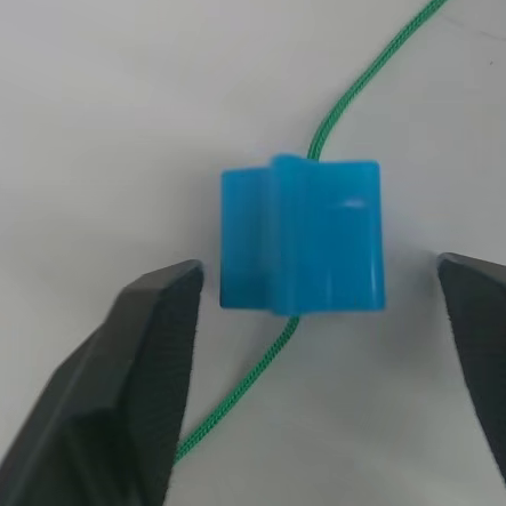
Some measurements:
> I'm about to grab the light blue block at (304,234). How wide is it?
Around 1.3 in
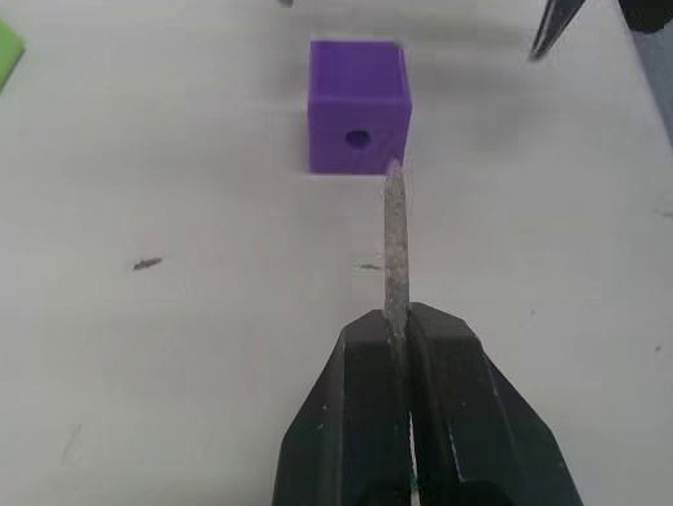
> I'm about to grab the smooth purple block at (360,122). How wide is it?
Around 1.1 in
